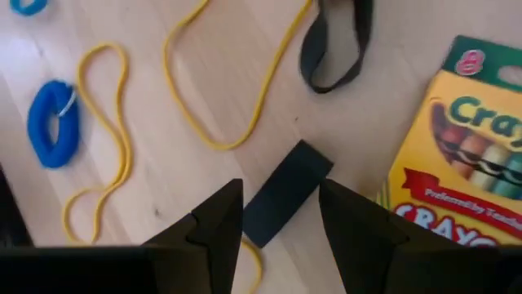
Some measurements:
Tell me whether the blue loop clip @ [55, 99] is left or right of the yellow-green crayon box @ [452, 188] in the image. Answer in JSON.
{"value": "left"}
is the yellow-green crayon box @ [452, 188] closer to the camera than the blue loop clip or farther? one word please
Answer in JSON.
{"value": "closer"}
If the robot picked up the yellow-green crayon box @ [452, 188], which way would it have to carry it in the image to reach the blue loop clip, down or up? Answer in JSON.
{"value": "up"}
